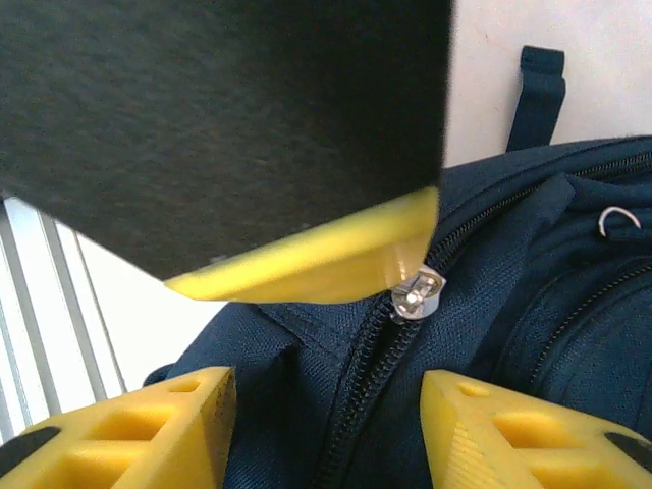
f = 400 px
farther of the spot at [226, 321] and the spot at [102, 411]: spot at [226, 321]
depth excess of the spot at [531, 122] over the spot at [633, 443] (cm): 19
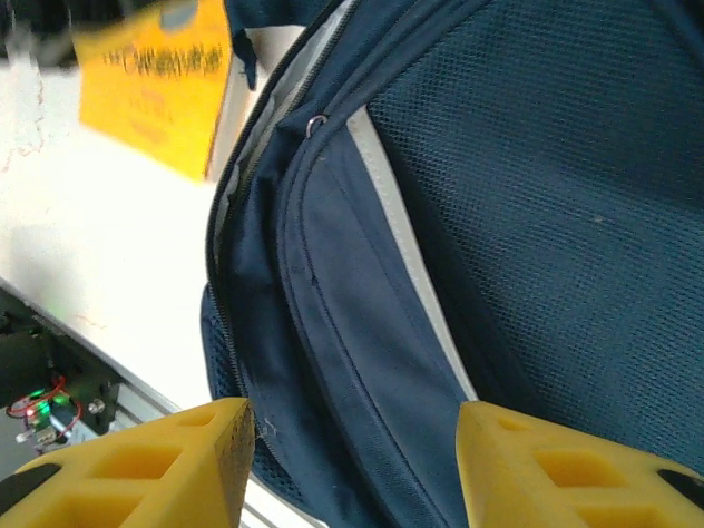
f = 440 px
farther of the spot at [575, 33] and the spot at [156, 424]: spot at [575, 33]
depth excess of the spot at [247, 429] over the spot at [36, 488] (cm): 3
